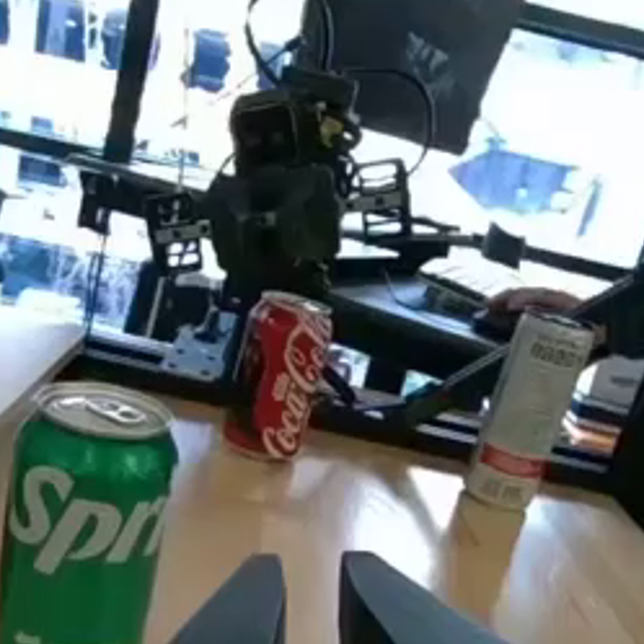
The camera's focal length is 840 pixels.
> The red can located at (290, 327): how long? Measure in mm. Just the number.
122
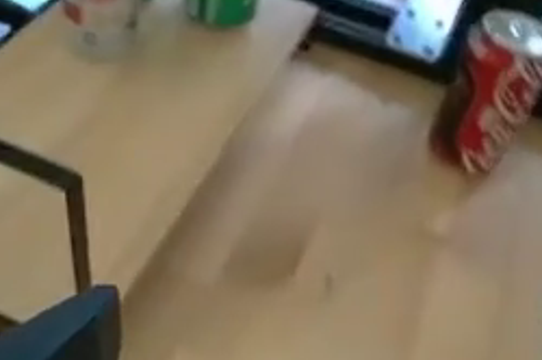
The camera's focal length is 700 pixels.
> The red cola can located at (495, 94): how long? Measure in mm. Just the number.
126
